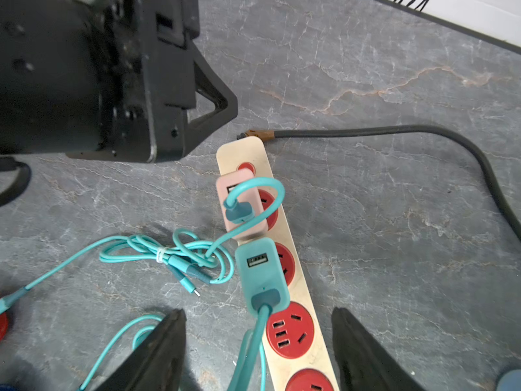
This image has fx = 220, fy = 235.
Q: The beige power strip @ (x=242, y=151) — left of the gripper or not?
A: Yes
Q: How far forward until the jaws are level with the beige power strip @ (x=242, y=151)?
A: Around 13.7 cm forward.
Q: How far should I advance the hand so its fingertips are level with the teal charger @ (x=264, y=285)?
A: Still 3.1 cm.
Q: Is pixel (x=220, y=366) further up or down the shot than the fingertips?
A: Pixel (x=220, y=366) is further down in the shot.
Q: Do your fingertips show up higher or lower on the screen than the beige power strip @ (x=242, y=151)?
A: In the frame, the fingertips appear lower than the beige power strip @ (x=242, y=151).
